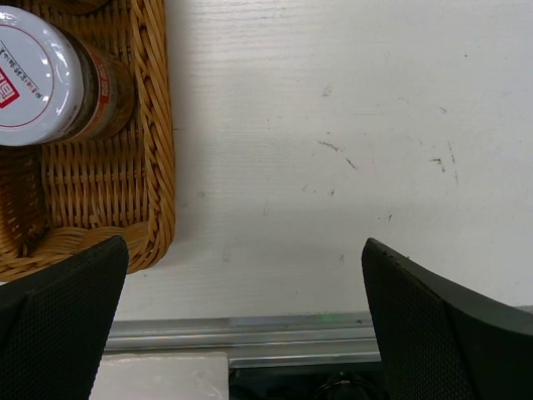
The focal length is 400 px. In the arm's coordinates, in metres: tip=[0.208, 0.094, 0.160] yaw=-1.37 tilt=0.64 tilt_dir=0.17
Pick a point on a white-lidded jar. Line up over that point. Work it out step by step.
White-lidded jar: pixel (21, 82)
Going straight down, the gripper lands at: (246, 175)
Error right in the picture ≈ -0.100 m
Error up in the picture ≈ 0.061 m
Picture right, in the arm's axes = (cos(yaw), sin(yaw)) = (cos(-1.37), sin(-1.37)) = (0.199, -0.980)
Picture up, in the arm's axes = (-sin(yaw), cos(yaw)) = (0.980, 0.199)
Move = error right · picture right + error up · picture up = -0.100 · (0.199, -0.980) + 0.061 · (0.980, 0.199) = (0.040, 0.110) m
Target = tip + move = (0.208, 0.094) + (0.040, 0.110) = (0.248, 0.204) m
Length of the move = √(0.040² + 0.110²) = 0.117 m
Already lined up (within 0.02 m)? 0.117 ≥ 0.02, so no
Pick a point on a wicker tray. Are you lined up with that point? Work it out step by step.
Wicker tray: pixel (21, 208)
Going straight down, the gripper lands at: (246, 175)
Error right in the picture ≈ -0.148 m
Error up in the picture ≈ -0.015 m
Picture right, in the arm's axes = (cos(yaw), sin(yaw)) = (cos(-1.37), sin(-1.37)) = (0.199, -0.980)
Picture up, in the arm's axes = (-sin(yaw), cos(yaw)) = (0.980, 0.199)
Move = error right · picture right + error up · picture up = -0.148 · (0.199, -0.980) + (-0.015) · (0.980, 0.199) = (-0.044, 0.142) m
Target = tip + move = (0.208, 0.094) + (-0.044, 0.142) = (0.164, 0.236) m
Length of the move = √((-0.044)² + 0.142²) = 0.149 m
Lined up (within 0.02 m)? 0.149 ≥ 0.02, so no
